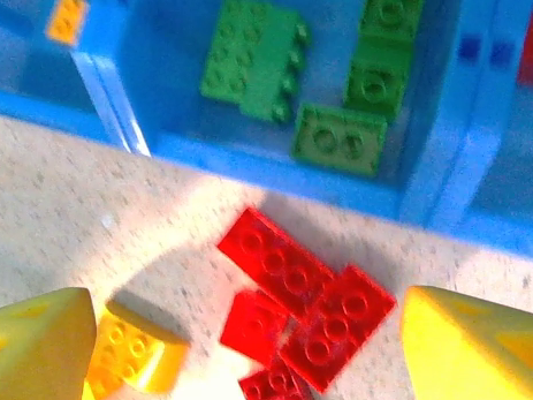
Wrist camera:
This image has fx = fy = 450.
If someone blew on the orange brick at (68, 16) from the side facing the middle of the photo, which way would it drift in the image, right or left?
left
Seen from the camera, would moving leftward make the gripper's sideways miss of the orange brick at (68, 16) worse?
no
